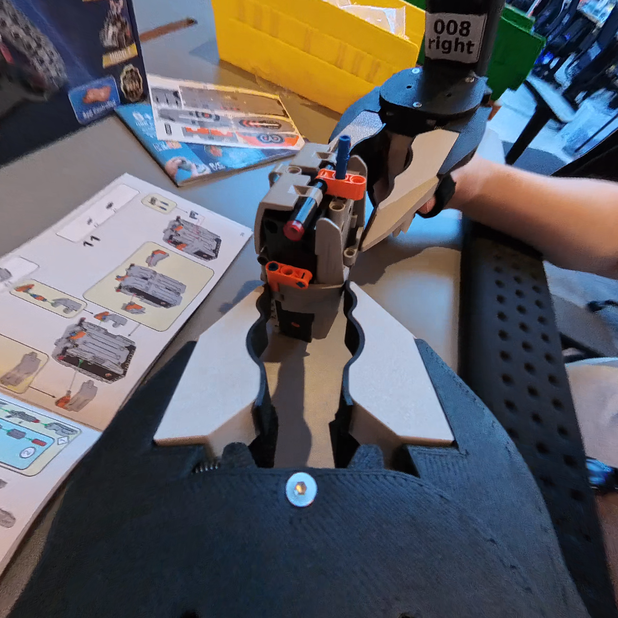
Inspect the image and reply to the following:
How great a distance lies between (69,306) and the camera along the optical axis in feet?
0.542

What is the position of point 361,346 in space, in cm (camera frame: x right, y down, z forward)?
(1.8, 1.3, 9.0)

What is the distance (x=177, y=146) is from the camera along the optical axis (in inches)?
10.46

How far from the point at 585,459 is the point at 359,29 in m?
0.489

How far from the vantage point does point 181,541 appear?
44 mm

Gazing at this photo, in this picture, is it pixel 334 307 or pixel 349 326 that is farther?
pixel 334 307

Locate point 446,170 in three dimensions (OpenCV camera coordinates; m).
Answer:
(0.085, -0.086, 0.161)

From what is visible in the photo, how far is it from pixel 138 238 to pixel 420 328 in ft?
0.829

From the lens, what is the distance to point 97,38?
0.737ft

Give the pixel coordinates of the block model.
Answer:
[301,234]

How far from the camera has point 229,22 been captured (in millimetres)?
348

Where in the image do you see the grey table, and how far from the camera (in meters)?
[418, 294], 0.259 meters

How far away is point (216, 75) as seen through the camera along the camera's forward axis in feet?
1.187

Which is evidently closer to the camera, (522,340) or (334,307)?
(334,307)

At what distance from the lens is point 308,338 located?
0.181 m

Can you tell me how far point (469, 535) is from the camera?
44mm

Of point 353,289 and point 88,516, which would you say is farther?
point 353,289

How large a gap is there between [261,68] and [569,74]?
5067 mm

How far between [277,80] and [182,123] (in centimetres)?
19.2
